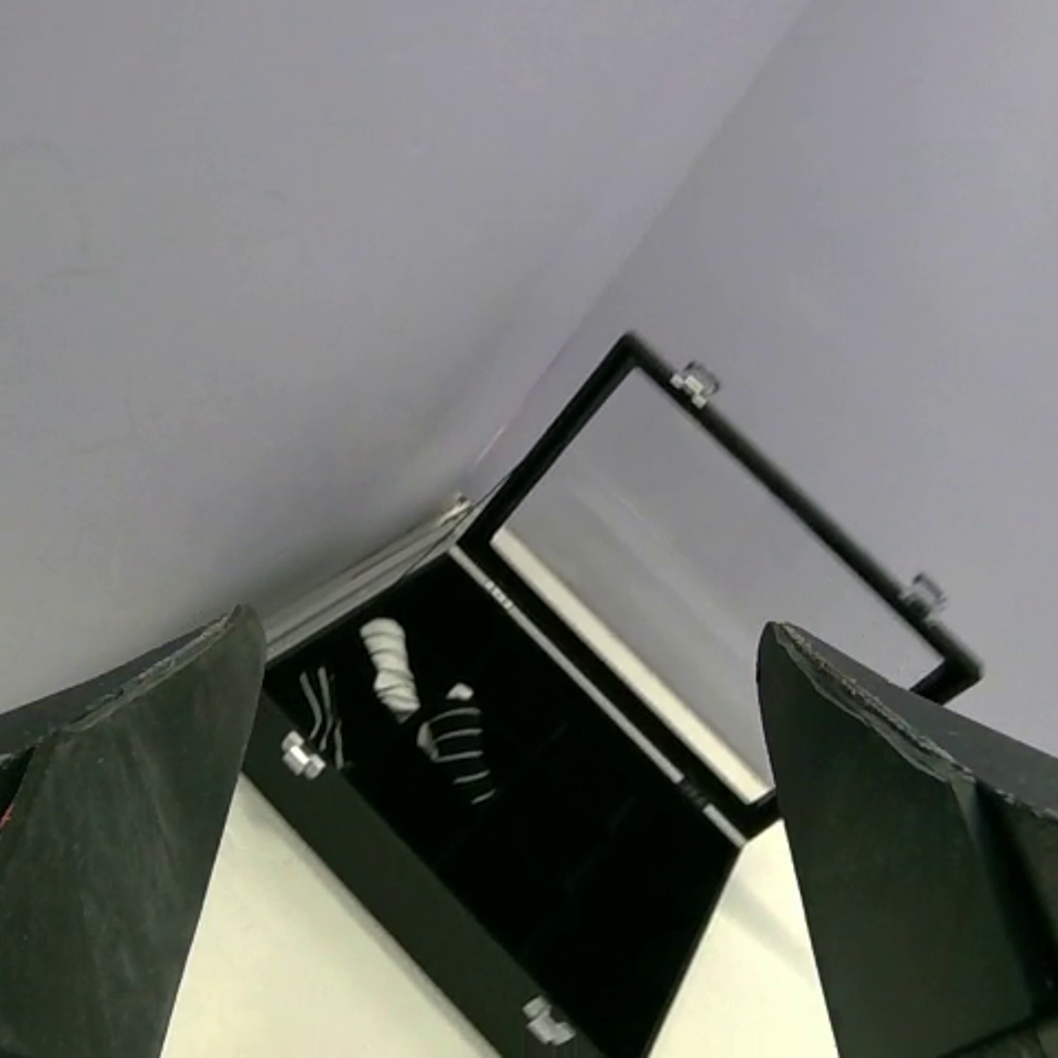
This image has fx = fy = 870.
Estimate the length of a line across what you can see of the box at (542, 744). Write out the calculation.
Real span ≈ 41.7 cm
Edge pixels: (379, 920), (790, 480)
Span in pixels = √((790 - 379)² + (920 - 480)²) = 602 px
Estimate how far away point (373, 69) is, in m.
0.323
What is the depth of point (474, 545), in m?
0.745
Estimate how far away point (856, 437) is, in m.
0.738
